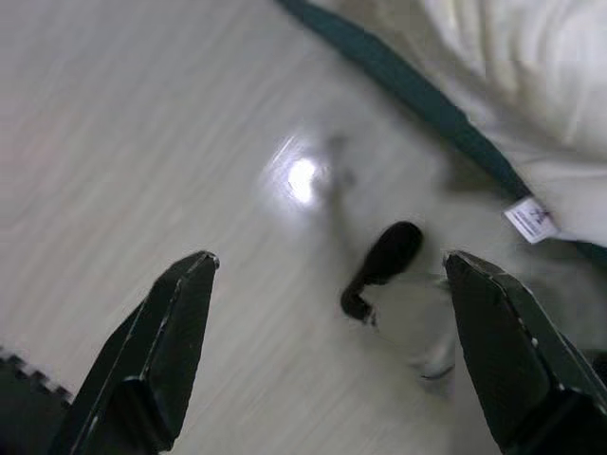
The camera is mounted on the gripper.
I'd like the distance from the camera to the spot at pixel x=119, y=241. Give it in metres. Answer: 0.641 metres
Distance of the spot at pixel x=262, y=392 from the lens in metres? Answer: 0.674 metres
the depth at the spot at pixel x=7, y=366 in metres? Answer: 0.653 metres
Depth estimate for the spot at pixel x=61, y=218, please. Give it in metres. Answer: 0.636 metres
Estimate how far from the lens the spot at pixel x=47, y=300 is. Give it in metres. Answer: 0.653 metres
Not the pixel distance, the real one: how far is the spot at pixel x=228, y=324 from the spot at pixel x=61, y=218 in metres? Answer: 0.330 metres
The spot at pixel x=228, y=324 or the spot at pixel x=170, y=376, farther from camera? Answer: the spot at pixel x=228, y=324
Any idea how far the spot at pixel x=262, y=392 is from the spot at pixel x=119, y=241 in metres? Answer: 0.358 metres
